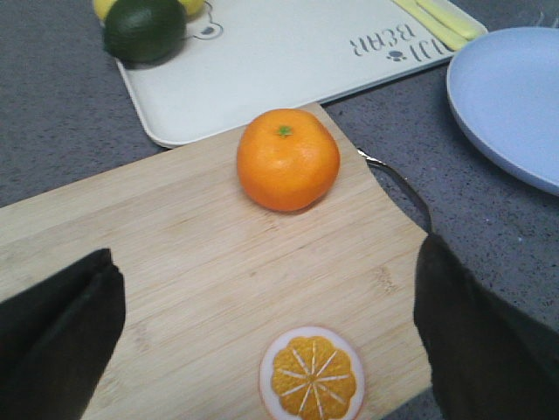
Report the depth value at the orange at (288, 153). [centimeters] 28.3 cm
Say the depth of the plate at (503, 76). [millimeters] 429 mm
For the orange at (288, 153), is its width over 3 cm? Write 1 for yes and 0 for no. 1
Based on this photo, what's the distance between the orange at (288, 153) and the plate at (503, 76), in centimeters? 27.6 cm
